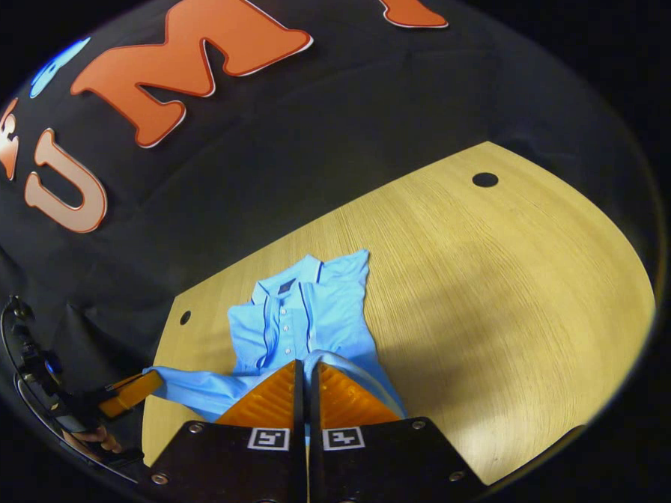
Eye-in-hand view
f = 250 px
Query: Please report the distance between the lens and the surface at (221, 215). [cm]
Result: 47.3
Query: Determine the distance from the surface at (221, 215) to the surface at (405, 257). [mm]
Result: 384
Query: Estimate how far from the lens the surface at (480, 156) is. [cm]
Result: 43.0
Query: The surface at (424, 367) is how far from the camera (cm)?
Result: 23.0
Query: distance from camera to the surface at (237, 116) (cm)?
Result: 30.9
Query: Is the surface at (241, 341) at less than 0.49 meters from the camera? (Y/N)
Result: Y
